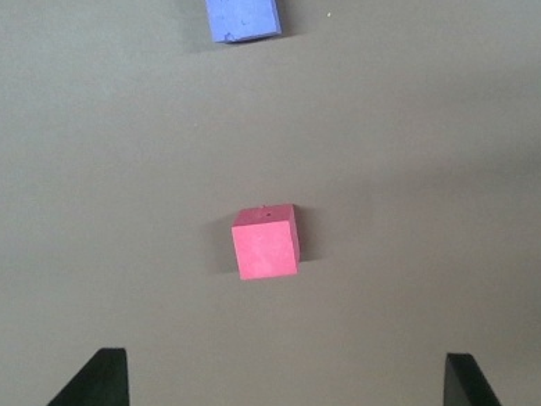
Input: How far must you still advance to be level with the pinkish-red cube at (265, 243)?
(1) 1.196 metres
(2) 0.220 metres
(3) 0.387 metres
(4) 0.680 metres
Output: (3)
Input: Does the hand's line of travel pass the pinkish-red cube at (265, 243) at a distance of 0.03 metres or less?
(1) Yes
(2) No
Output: (2)
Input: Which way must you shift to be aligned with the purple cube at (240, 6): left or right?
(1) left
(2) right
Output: (1)
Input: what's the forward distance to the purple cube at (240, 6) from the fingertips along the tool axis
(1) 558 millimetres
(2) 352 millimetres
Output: (2)
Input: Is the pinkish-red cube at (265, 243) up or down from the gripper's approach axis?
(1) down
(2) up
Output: (1)
